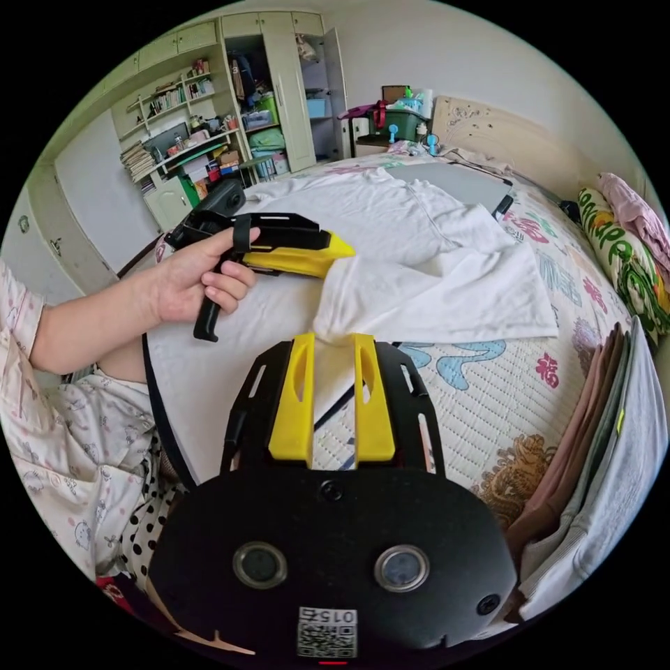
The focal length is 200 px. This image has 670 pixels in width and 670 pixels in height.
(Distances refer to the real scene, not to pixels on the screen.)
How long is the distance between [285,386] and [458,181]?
937 millimetres

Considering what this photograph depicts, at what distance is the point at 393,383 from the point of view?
0.277 feet

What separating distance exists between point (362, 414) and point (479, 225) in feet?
1.594

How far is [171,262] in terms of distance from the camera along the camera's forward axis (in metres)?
0.156

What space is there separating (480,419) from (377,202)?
456 millimetres

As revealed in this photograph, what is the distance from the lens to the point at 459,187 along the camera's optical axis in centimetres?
48.5

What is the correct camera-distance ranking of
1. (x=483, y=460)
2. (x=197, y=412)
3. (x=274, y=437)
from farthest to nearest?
(x=197, y=412) > (x=483, y=460) > (x=274, y=437)

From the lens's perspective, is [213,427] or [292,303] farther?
[292,303]

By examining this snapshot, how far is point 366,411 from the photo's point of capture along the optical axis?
73mm

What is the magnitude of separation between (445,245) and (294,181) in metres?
0.640

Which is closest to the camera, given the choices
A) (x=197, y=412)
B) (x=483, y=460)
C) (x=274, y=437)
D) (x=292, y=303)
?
(x=274, y=437)

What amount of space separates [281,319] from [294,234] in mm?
99

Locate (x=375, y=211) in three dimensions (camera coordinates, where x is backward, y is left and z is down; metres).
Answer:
(-0.355, -0.081, -0.268)

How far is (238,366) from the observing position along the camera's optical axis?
20.5 cm

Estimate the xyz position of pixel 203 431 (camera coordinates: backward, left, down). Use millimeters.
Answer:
(-170, 141, 96)

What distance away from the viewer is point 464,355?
0.656 feet

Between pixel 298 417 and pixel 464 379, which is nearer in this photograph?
pixel 298 417

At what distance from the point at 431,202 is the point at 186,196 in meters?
2.502

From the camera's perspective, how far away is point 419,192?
0.398 m

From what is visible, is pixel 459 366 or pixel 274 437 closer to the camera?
pixel 274 437

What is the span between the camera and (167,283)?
0.162 meters

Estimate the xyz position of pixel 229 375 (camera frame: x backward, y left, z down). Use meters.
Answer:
(-0.201, 0.120, 0.038)

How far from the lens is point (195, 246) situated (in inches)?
6.43
